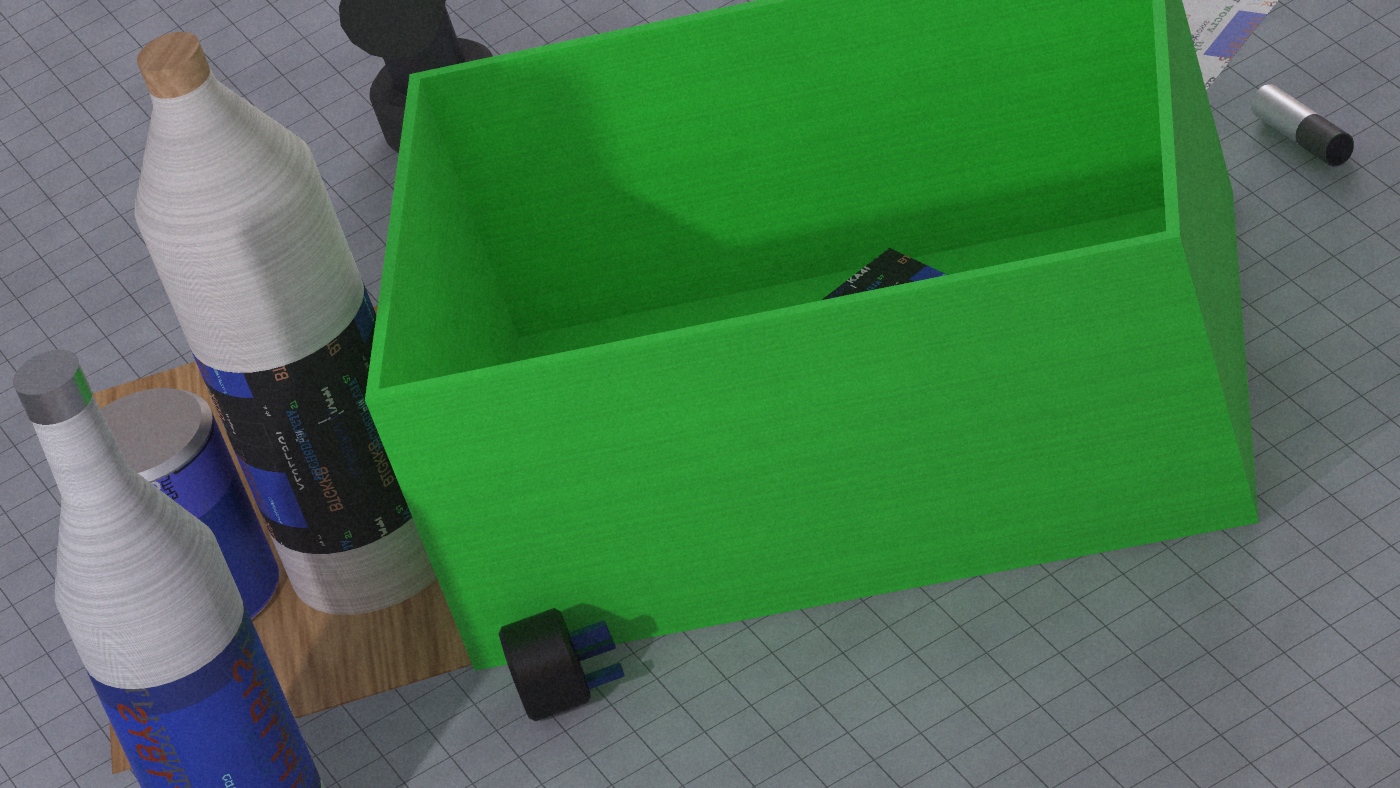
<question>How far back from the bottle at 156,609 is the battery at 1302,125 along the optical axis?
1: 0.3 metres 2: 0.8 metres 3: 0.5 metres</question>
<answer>1</answer>
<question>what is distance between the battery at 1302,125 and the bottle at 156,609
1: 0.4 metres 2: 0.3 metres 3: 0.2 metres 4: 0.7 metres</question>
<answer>4</answer>
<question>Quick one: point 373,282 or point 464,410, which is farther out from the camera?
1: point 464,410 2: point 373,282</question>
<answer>2</answer>
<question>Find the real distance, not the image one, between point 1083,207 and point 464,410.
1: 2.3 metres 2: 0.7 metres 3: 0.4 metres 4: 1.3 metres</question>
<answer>3</answer>
